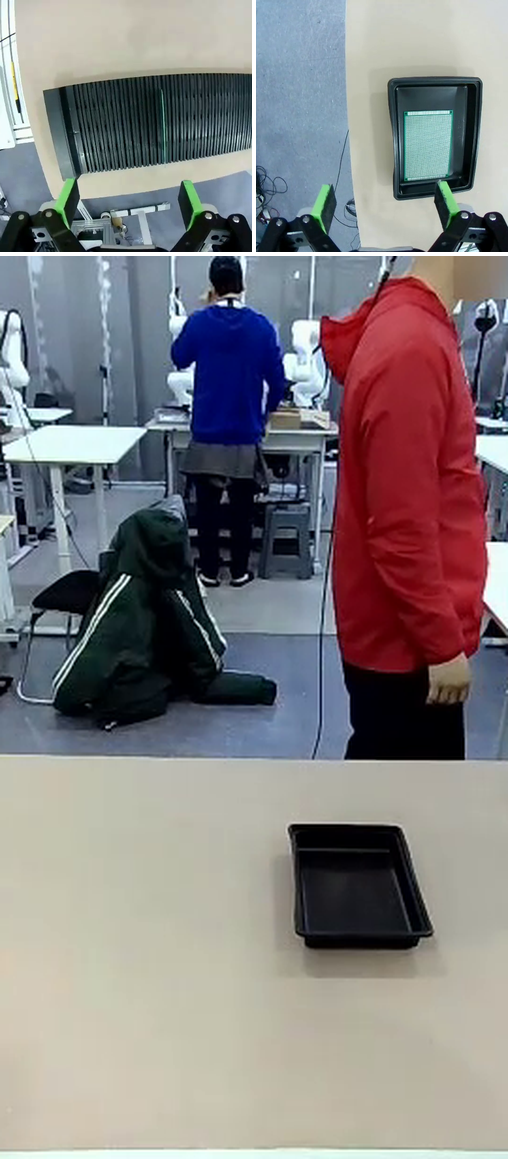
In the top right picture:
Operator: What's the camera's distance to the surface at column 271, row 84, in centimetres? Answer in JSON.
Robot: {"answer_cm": 112}
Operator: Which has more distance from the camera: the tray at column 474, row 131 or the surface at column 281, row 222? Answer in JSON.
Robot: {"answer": "tray at column 474, row 131"}
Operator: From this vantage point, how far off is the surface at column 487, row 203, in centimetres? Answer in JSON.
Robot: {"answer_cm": 35}
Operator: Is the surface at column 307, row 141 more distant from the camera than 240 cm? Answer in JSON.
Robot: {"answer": false}
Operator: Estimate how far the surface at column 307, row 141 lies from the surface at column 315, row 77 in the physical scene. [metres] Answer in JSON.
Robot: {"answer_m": 0.44}
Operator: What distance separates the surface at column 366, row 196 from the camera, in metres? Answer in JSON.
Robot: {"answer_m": 0.30}
